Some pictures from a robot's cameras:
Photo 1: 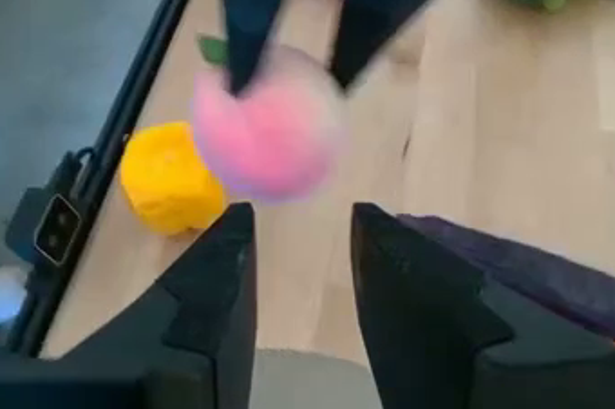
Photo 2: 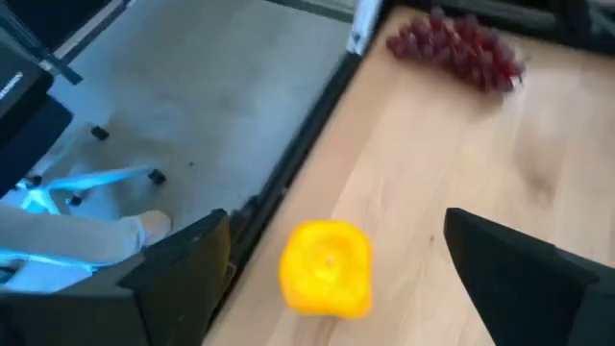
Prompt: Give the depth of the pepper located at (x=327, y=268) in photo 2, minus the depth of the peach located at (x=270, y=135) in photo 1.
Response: -1.6 in

